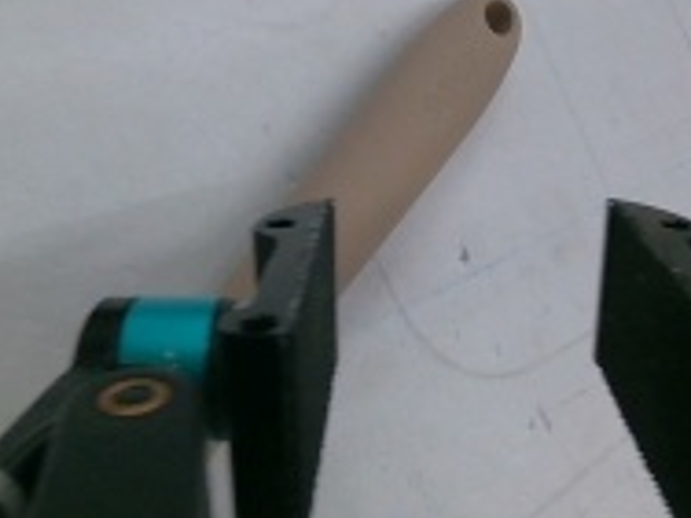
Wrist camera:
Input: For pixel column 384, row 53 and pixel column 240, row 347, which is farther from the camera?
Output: Pixel column 384, row 53.
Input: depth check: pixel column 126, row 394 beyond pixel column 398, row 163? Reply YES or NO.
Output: NO.
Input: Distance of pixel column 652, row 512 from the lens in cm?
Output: 18.2 cm.
